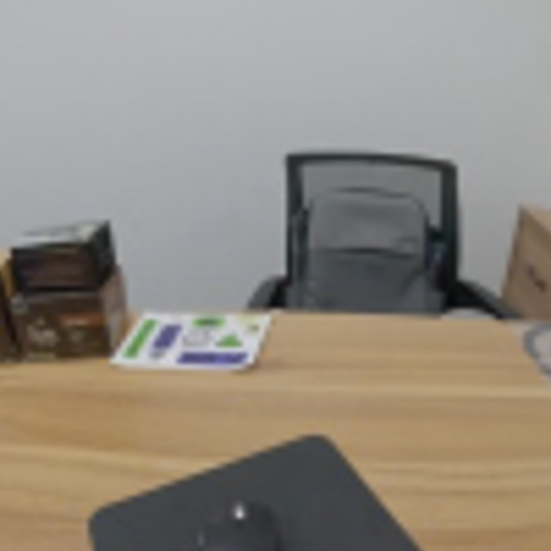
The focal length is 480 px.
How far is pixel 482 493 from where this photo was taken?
389 millimetres

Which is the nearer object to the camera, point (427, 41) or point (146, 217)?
point (427, 41)

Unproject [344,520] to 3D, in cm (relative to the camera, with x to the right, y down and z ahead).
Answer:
(5.6, 20.8, 37.3)

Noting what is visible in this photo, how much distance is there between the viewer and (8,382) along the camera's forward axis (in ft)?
1.947

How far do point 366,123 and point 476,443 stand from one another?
1394 millimetres

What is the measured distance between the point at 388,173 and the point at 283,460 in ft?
2.917

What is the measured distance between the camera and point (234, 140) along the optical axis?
1716mm

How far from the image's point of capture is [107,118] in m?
1.710

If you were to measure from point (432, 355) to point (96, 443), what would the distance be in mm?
433

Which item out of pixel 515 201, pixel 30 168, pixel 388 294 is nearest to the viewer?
pixel 388 294

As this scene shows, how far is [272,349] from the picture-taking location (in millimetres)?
634

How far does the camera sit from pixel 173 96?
65.50 inches

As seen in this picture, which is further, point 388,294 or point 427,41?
point 427,41

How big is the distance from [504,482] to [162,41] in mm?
1732

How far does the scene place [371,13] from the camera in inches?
58.20

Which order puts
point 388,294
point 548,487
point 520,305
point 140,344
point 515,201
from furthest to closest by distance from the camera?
point 515,201, point 520,305, point 388,294, point 140,344, point 548,487

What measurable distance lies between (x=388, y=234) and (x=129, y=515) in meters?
0.831

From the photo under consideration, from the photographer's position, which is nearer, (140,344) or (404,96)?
(140,344)

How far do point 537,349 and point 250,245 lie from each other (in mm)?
1354

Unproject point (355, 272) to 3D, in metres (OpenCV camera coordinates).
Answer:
(0.169, -0.008, 1.032)

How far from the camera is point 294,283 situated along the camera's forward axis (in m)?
1.080

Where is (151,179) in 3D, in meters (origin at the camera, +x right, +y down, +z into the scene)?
(-0.477, -0.388, 1.794)

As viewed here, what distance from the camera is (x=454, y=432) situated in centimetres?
46.9
